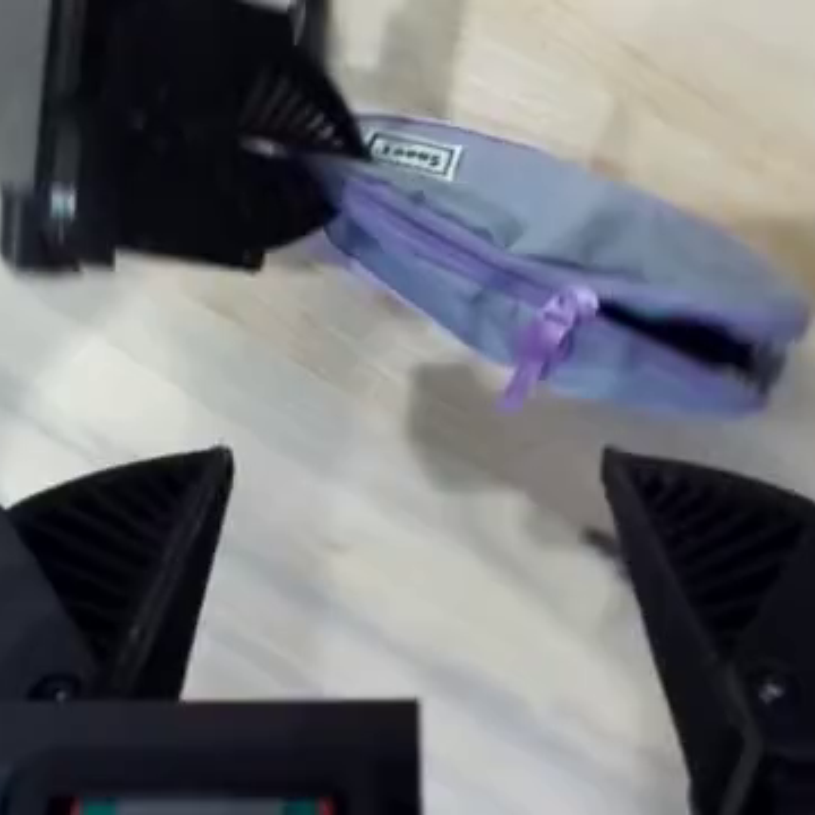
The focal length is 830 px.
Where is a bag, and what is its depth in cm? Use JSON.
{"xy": [589, 284], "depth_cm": 28.0}
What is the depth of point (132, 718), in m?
0.10
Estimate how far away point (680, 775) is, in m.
0.41
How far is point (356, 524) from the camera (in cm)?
42.4
